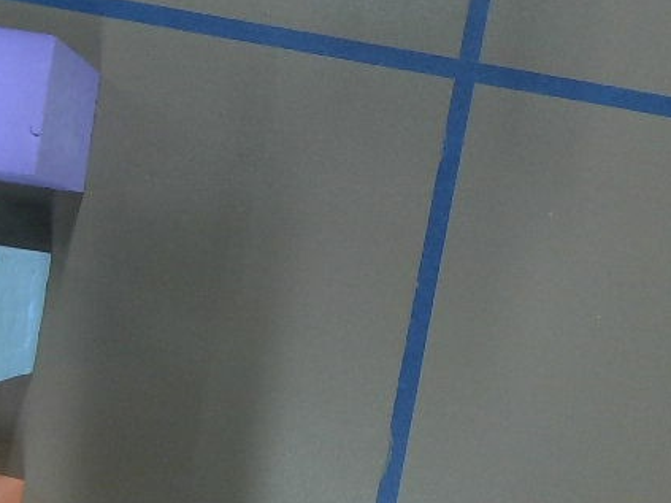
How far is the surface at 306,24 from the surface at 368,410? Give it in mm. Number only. 195
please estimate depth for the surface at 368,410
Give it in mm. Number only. 363
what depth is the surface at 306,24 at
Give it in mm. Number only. 368
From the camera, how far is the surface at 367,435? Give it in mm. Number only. 363
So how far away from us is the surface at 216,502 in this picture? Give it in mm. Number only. 362
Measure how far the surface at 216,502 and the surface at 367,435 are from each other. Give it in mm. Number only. 82
